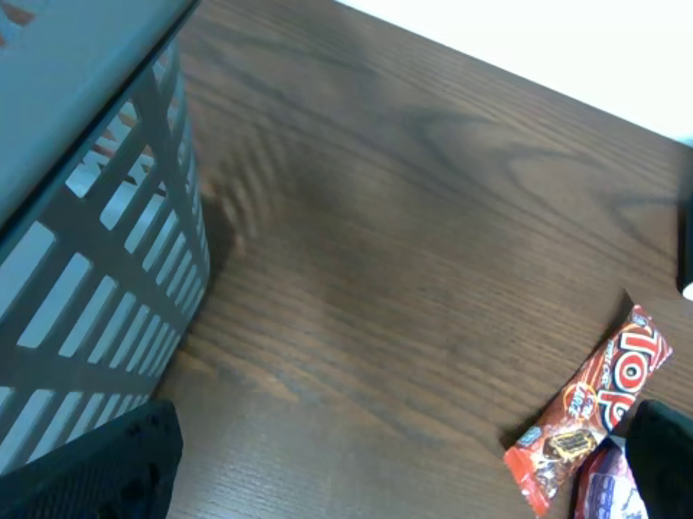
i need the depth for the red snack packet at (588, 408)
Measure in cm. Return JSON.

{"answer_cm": 34.7}

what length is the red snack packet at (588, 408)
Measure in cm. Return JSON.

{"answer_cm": 15.9}

